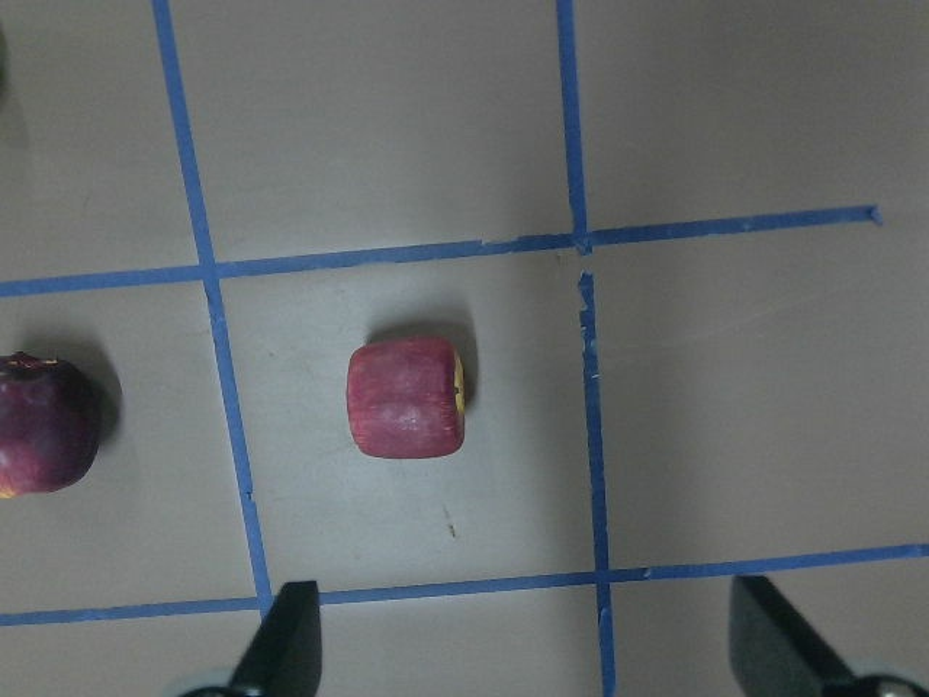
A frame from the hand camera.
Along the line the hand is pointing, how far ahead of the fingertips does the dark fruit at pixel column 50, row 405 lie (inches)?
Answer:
9.7
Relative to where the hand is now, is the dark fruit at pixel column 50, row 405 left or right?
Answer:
left
